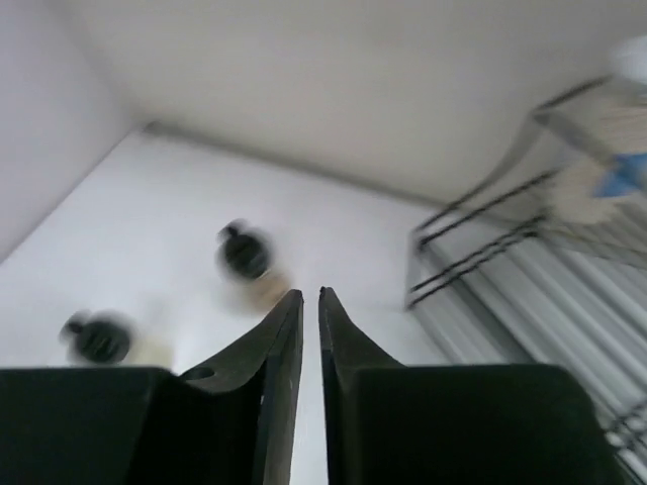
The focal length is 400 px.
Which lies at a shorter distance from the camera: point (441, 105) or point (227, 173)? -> point (441, 105)
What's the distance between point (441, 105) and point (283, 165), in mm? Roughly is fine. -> 295 millimetres
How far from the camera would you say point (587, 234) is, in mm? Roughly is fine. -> 519 millimetres
